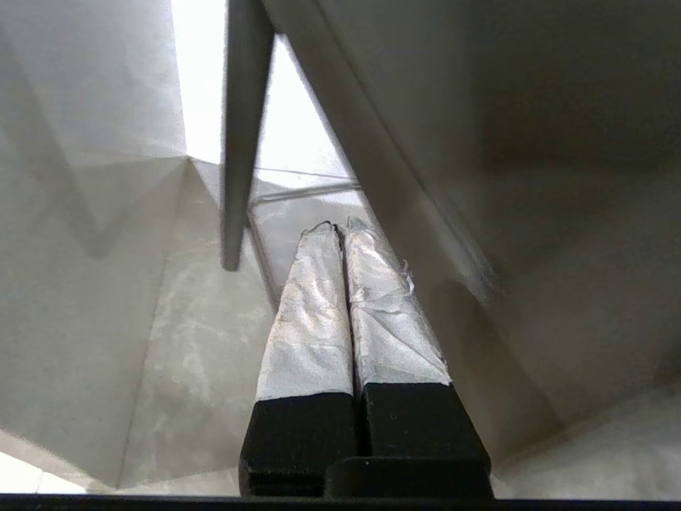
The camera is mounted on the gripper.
The spot at pixel (169, 411) and the spot at pixel (72, 100): which of them is farther from the lens?
Answer: the spot at pixel (169, 411)
Given the spot at pixel (176, 426) and the spot at pixel (203, 231), return the one farther from the camera.
Answer: the spot at pixel (203, 231)
Roughly how far is the spot at pixel (203, 231) from the spot at pixel (176, 426) in the actual scene?
Answer: about 12.6 in
Depth-wise, the spot at pixel (181, 279) or the spot at pixel (12, 40): which comes first?
Answer: the spot at pixel (12, 40)
distance the spot at pixel (72, 100) and the spot at pixel (169, 411)
Answer: about 16.6 in
Estimate depth: the spot at pixel (189, 69).
Answer: about 28.7 in
How much distance lies between the spot at pixel (189, 69) and the spot at pixel (12, 40), point to point?
Answer: about 19.7 in
